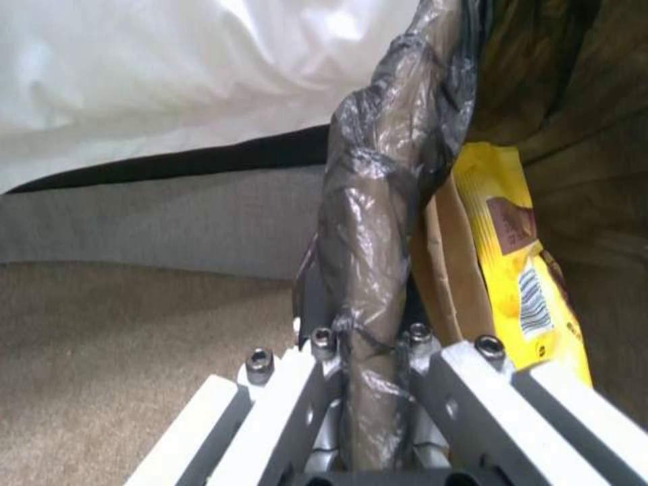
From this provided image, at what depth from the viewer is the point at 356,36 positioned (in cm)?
27.4

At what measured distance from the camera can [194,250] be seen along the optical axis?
1.639 ft

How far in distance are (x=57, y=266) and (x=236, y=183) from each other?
301mm

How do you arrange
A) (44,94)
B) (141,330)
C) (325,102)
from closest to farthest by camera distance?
(44,94)
(325,102)
(141,330)

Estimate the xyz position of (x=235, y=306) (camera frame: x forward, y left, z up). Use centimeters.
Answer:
(52.2, 13.7, -7.5)

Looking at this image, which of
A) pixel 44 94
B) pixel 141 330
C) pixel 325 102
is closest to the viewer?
pixel 44 94

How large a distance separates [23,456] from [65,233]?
0.217 m

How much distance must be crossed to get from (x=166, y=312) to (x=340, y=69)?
373 mm

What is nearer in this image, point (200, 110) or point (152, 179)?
point (200, 110)

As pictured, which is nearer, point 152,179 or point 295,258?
point 152,179

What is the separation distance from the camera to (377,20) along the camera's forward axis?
270mm

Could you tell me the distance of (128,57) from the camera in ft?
0.787

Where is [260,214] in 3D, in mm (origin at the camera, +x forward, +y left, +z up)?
(466, 87, 30)

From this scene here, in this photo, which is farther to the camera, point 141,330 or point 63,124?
point 141,330

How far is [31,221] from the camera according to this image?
0.451m

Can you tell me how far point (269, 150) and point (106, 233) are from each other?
0.895ft

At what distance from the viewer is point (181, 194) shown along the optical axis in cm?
44.2

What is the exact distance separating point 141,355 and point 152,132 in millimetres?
263

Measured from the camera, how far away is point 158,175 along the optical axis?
1.287 ft

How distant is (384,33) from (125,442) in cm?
44.5

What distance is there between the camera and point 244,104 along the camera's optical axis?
301 millimetres

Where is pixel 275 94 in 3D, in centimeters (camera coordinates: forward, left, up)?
(30.5, 4.3, 10.2)

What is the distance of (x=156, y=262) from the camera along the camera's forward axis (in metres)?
0.510
